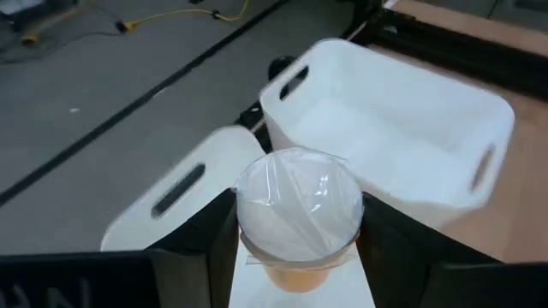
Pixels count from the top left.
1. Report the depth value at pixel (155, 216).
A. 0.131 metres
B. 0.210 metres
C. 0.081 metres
B
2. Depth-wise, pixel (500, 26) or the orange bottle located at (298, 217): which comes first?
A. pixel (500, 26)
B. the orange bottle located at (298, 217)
B
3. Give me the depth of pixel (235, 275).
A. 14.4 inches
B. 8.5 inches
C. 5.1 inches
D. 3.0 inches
D
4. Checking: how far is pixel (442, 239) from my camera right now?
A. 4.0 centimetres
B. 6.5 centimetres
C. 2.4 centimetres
B
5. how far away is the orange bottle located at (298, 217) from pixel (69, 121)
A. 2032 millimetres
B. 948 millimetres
A
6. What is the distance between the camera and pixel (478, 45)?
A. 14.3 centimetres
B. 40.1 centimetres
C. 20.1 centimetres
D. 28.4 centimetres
B
